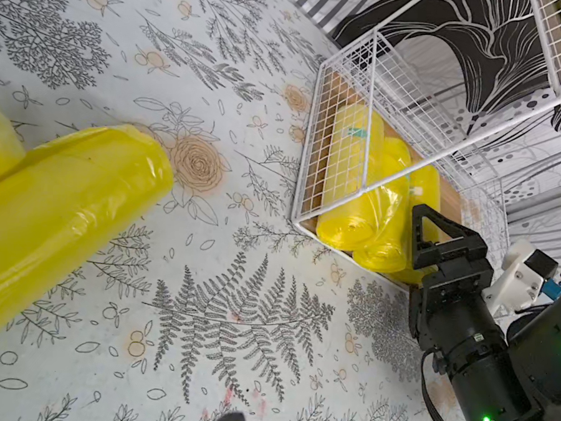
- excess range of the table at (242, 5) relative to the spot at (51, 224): 19.7 centimetres
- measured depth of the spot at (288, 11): 46.7 centimetres
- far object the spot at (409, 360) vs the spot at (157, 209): The spot at (409, 360)
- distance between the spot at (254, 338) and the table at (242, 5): 28.9 centimetres
